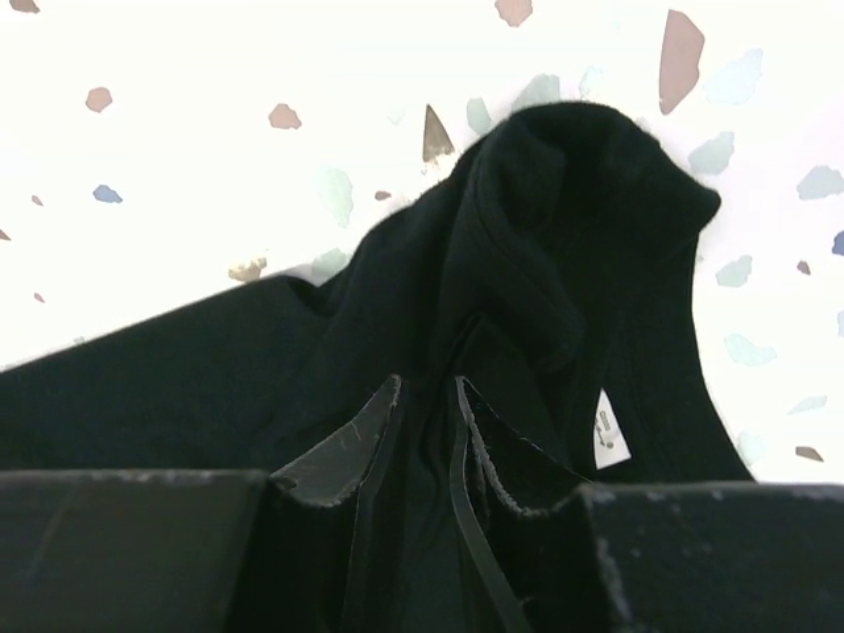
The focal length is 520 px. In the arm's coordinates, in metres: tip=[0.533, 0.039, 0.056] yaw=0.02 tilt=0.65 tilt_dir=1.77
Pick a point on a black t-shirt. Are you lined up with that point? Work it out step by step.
Black t-shirt: at (555, 224)
Spot straight below the gripper: (440, 357)
Error right in the image ≈ 0.037 m
Error up in the image ≈ 0.044 m
Image right, in the arm's axes = (cos(yaw), sin(yaw)) = (cos(0.02), sin(0.02)) = (1.000, 0.020)
Image up, in the arm's axes = (-sin(yaw), cos(yaw)) = (-0.020, 1.000)
Move = error right × image right + error up × image up = 0.037 × (1.000, 0.020) + 0.044 × (-0.020, 1.000) = (0.036, 0.045) m
New position = tip + move = (0.533, 0.039) + (0.036, 0.045) = (0.569, 0.084) m
Length of the move = √(0.036² + 0.045²) = 0.058 m
Lined up (within 0.02 m)? 0.058 ≥ 0.02, so no
